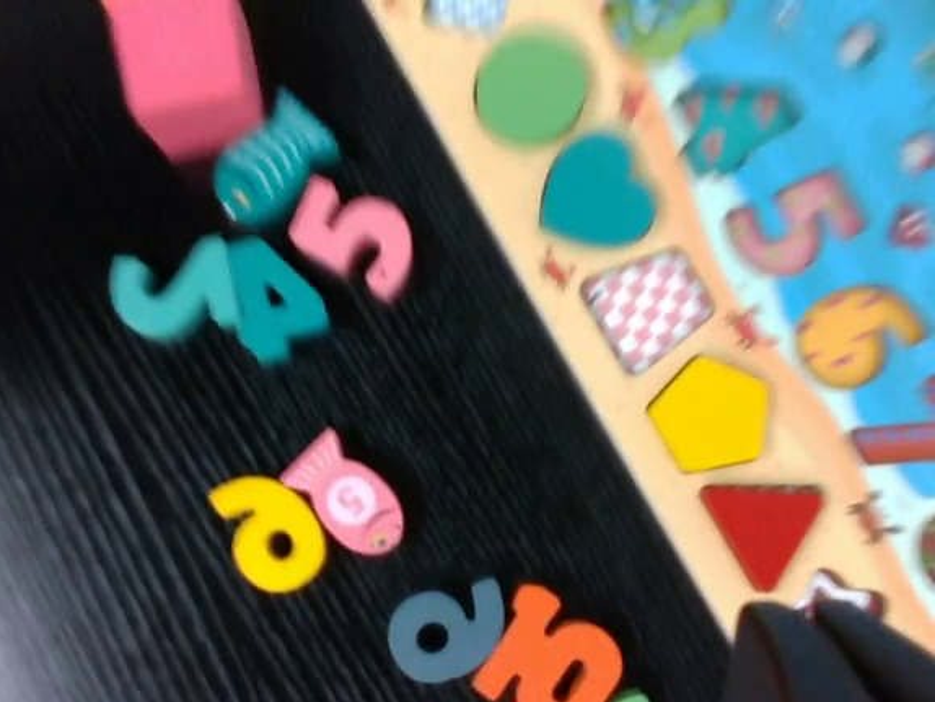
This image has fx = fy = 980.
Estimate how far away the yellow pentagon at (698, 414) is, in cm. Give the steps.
Actual size ≈ 3.7 cm
Edges: (649, 414), (766, 414)
Size in the image = 766 − 649 = 117 px
Depth = focal length × actual size ÷ size in the image = 980 × 3.7 ÷ 117 = 31.0 cm
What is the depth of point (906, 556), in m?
0.314
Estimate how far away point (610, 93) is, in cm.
32.9
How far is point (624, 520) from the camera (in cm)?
31.6
